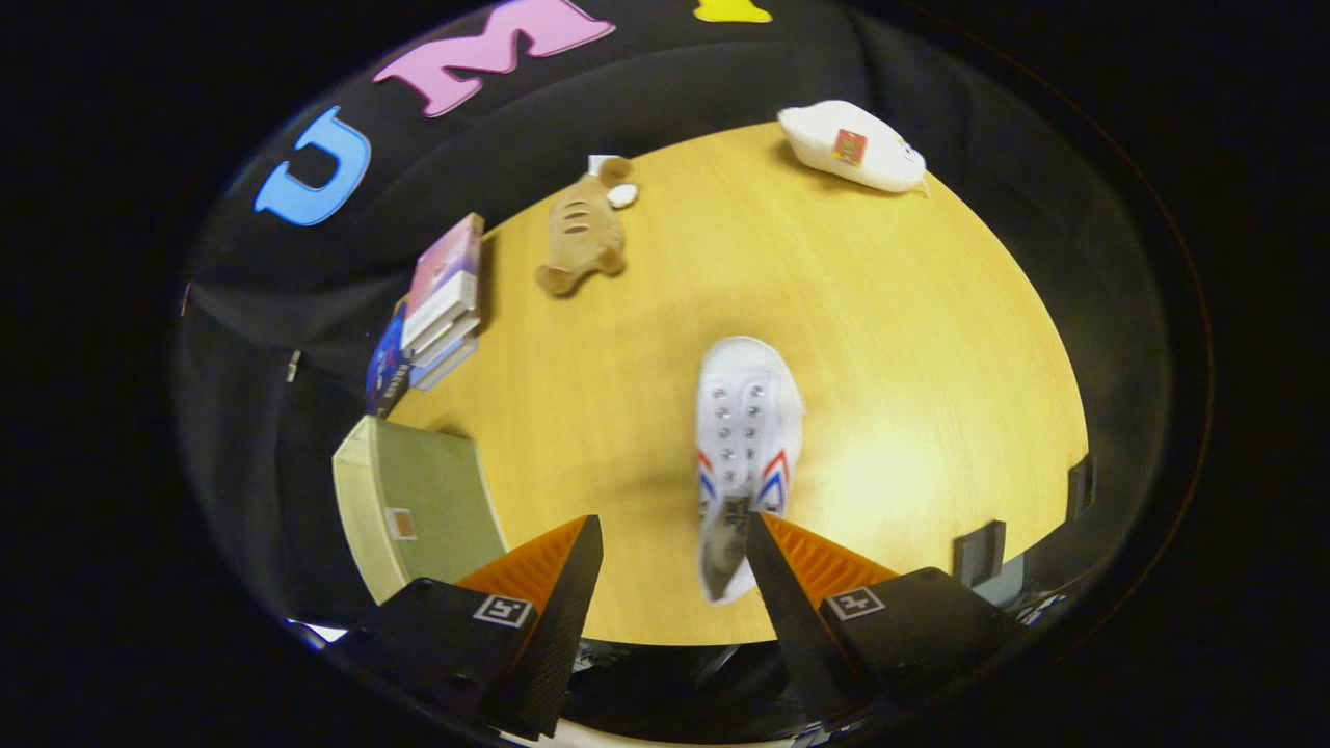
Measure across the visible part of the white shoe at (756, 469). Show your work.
Real span ≈ 7.2 cm
Edges: (698, 469), (794, 469)
Span in pixels = 794 - 698 = 96 px
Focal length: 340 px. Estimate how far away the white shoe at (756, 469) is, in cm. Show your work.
Distance from the camera = focal length × real span / span in pixels = 340 × 7.2 / 96 = 25.5 cm
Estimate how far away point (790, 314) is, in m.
0.310
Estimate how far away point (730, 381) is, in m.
0.261
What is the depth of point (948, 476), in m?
0.217
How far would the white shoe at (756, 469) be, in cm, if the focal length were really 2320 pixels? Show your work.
Distance from the camera = focal length × real span / span in pixels = 2320 × 7.2 / 96 = 174.0 cm
